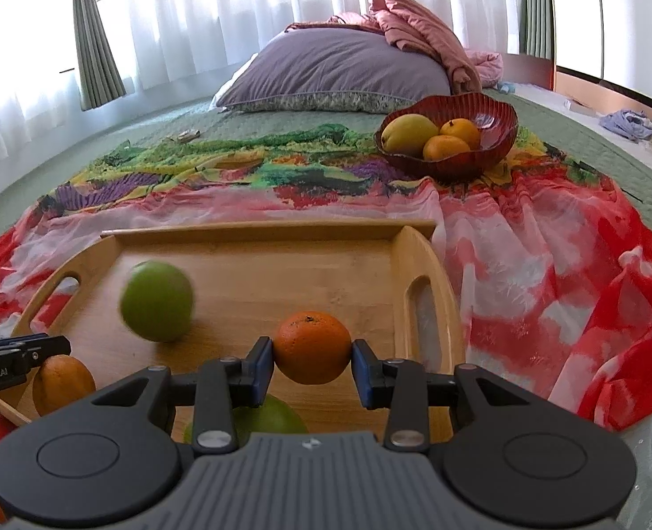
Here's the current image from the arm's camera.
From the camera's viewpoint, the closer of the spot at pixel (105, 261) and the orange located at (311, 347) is the orange located at (311, 347).
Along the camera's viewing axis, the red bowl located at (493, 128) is 40.8 cm out.
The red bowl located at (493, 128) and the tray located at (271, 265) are 37.2 cm apart.
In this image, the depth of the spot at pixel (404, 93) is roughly 69.8 cm.
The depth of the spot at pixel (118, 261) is 32.2 cm.
